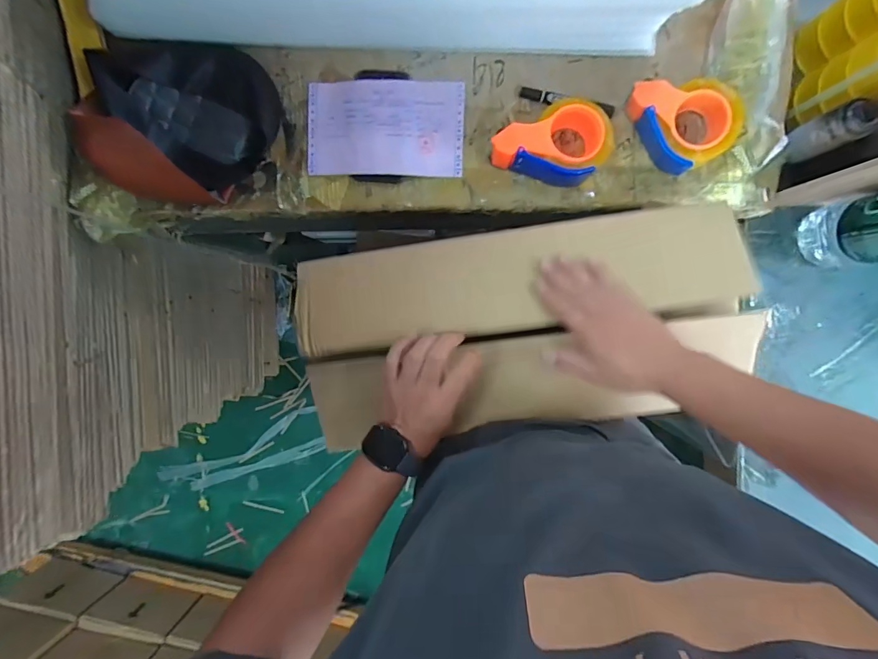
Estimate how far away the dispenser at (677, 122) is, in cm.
62.0
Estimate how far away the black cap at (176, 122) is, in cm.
63.8
